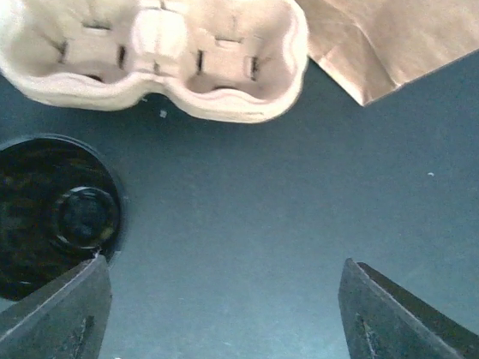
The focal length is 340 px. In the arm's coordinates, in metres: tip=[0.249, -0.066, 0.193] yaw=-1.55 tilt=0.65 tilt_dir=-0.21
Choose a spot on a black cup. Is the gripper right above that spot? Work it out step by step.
Black cup: at (38, 207)
Spot straight below the gripper: (188, 242)
Error right in the image: about -0.109 m
Error up in the image: about 0.025 m
Image right, in the arm's axes = (cos(yaw), sin(yaw)) = (cos(-1.55), sin(-1.55)) = (0.021, -1.000)
Image up, in the arm's axes = (-sin(yaw), cos(yaw)) = (1.000, 0.021)
Move = error right * image right + error up * image up = -0.109 * (0.021, -1.000) + 0.025 * (1.000, 0.021) = (0.023, 0.110) m
Goal = tip + move = (0.249, -0.066) + (0.023, 0.110) = (0.272, 0.044) m
Length of the move = sqrt(0.023^2 + 0.110^2) = 0.112 m
Lined up (within 0.02 m)? 0.112 >= 0.02, so no
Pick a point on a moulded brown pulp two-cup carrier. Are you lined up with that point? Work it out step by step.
Moulded brown pulp two-cup carrier: at (88, 36)
Spot straight below the gripper: (188, 242)
Error right in the image: about -0.087 m
Error up in the image: about 0.162 m
Image right, in the arm's axes = (cos(yaw), sin(yaw)) = (cos(-1.55), sin(-1.55)) = (0.021, -1.000)
Image up, in the arm's axes = (-sin(yaw), cos(yaw)) = (1.000, 0.021)
Move = error right * image right + error up * image up = -0.087 * (0.021, -1.000) + 0.162 * (1.000, 0.021) = (0.160, 0.090) m
Goal = tip + move = (0.249, -0.066) + (0.160, 0.090) = (0.409, 0.024) m
Length of the move = sqrt(0.160^2 + 0.090^2) = 0.184 m
Lined up (within 0.02 m)? 0.184 >= 0.02, so no
